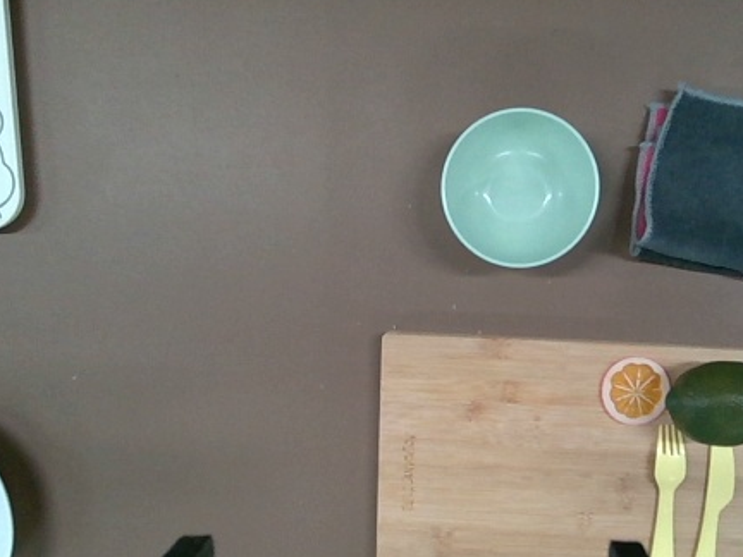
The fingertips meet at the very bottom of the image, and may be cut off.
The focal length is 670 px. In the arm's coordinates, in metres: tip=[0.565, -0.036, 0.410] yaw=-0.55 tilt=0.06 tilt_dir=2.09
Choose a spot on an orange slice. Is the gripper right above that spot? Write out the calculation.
Orange slice: at (635, 384)
Where the gripper would land: (468, 342)
Gap right in the picture ≈ 0.140 m
Gap up in the picture ≈ -0.036 m
Picture right, in the arm's axes = (cos(yaw), sin(yaw)) = (cos(-0.55), sin(-0.55)) = (0.853, -0.523)
Picture up, in the arm's axes = (-sin(yaw), cos(yaw)) = (0.523, 0.853)
Move = gap right × picture right + gap up × picture up = 0.140 × (0.853, -0.523) + (-0.036) × (0.523, 0.853) = (0.101, -0.104) m
Target = tip + move = (0.565, -0.036) + (0.101, -0.104) = (0.666, -0.140) m
Distance to move = √(0.101² + (-0.104)²) = 0.145 m
Lined up (within 0.02 m)? 0.145 ≥ 0.02, so no
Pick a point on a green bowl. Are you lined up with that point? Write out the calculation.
Green bowl: at (520, 172)
Where the gripper would land: (468, 342)
Gap right in the picture ≈ 0.044 m
Gap up in the picture ≈ 0.140 m
Picture right, in the arm's axes = (cos(yaw), sin(yaw)) = (cos(-0.55), sin(-0.55)) = (0.853, -0.523)
Picture up, in the arm's axes = (-sin(yaw), cos(yaw)) = (0.523, 0.853)
Move = gap right × picture right + gap up × picture up = 0.044 × (0.853, -0.523) + 0.140 × (0.523, 0.853) = (0.111, 0.096) m
Target = tip + move = (0.565, -0.036) + (0.111, 0.096) = (0.676, 0.060) m
Distance to move = √(0.111² + 0.096²) = 0.147 m
Lined up (within 0.02 m)? 0.147 ≥ 0.02, so no
